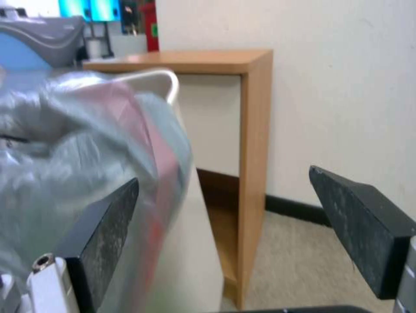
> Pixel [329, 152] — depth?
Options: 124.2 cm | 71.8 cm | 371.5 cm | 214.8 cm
71.8 cm
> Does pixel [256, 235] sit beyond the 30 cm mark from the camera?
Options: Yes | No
Yes
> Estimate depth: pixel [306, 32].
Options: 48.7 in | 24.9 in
24.9 in
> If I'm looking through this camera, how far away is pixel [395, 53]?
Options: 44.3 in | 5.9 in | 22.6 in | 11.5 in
22.6 in
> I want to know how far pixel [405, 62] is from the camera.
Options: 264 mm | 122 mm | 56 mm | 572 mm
572 mm
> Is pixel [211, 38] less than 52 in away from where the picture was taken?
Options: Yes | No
Yes
